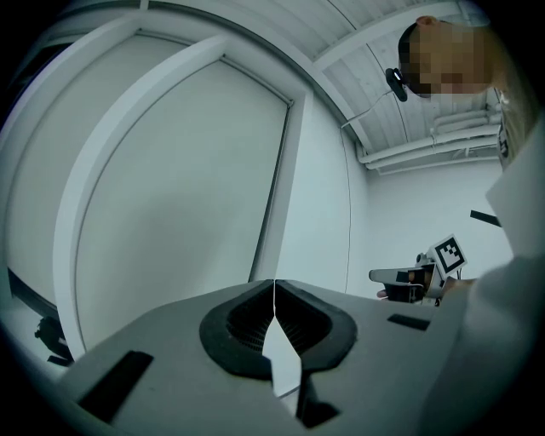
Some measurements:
[request] Need depth of pixel column 240, row 244 from the camera.
Options: 128.0 cm | 61.4 cm | 42.5 cm | 88.7 cm
[reply] 61.4 cm
[request] Depth estimate for pixel column 324, row 158, please.
Options: 35.3 cm | 93.8 cm | 57.6 cm | 153.0 cm
[reply] 93.8 cm
[request] In this picture, how far from the camera is pixel column 259, row 150?
Options: 34.5 cm | 74.8 cm
[reply] 74.8 cm
[request] Along the viewing direction, how far away is pixel column 222, row 225?
Options: 140.0 cm | 56.9 cm | 219.6 cm | 89.3 cm
[reply] 56.9 cm
[request] Estimate the true distance between pixel column 324, row 158 and pixel column 312, row 192.
Options: 26.4 cm | 37.4 cm | 18.6 cm
[reply] 37.4 cm
[request] how far apart pixel column 347, row 248 and pixel column 240, row 244
Options: 98.5 cm | 54.5 cm | 30.2 cm | 16.7 cm
[reply] 98.5 cm
[request] depth of pixel column 347, row 248
Options: 107.9 cm | 76.6 cm
[reply] 107.9 cm
